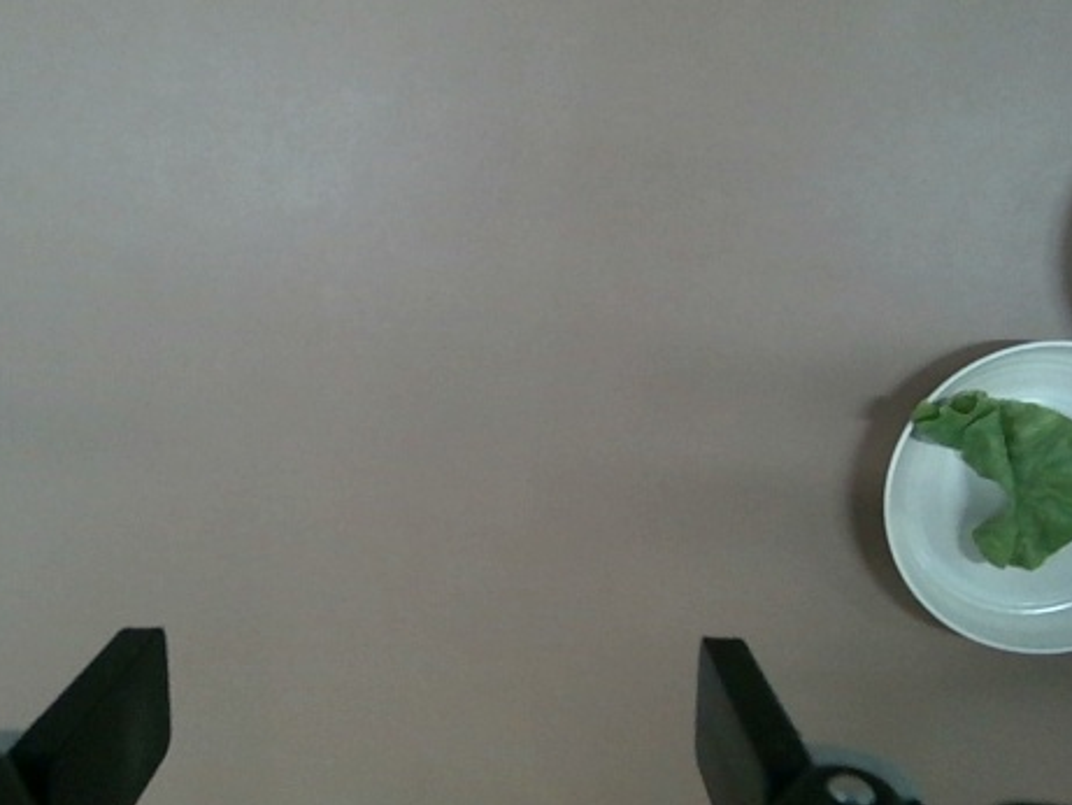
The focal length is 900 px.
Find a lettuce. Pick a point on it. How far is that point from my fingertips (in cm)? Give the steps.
Where the fingertips would meet: pixel (434, 681), depth: about 16.4 cm
Lettuce: pixel (1026, 478), depth: about 55.7 cm
Ahead = object depth - fingertip depth = 55.7 - 16.4 = 39.3 cm
Right of the fingertips: about 34.4 cm
Down from the fingertips: about 2.3 cm
Straight-line distance = sqrt(ahead^2 + right^2 + down^2) = sqrt(39.3^2 + 34.4^2 + 2.3^2) = 52.3 cm
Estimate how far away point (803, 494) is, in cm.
58.9
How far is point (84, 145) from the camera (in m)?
0.598
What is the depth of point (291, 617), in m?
0.624
